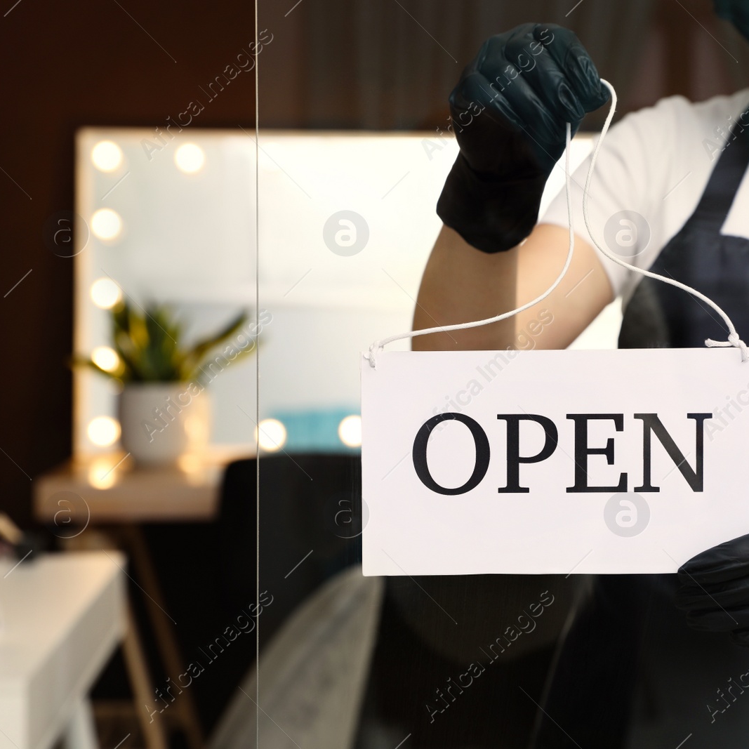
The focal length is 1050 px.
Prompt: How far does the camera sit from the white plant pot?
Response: approximately 1.79 metres

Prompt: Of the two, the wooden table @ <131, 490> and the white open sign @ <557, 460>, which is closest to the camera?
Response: the white open sign

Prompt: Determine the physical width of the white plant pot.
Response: approximately 0.14 metres

